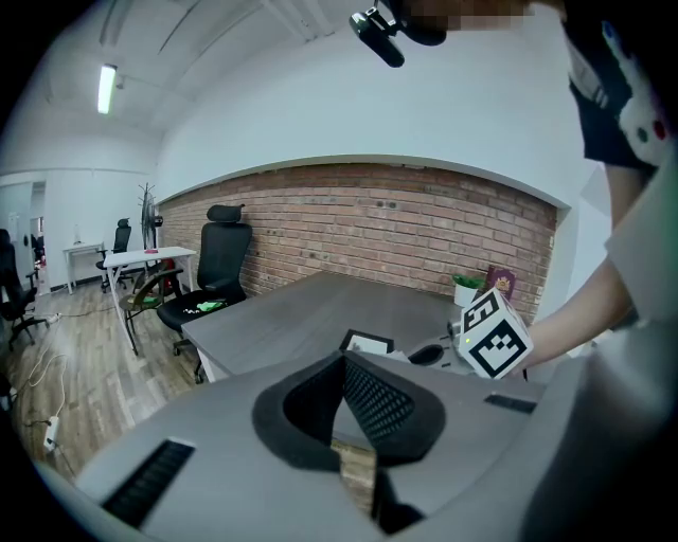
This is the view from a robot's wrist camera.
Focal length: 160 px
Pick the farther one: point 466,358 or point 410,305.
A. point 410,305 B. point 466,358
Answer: A. point 410,305
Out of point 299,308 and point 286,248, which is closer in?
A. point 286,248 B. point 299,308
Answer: B. point 299,308
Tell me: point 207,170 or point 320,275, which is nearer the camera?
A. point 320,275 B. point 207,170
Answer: A. point 320,275
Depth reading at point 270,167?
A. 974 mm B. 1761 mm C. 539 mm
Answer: A. 974 mm
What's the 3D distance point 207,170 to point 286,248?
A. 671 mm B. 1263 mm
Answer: B. 1263 mm
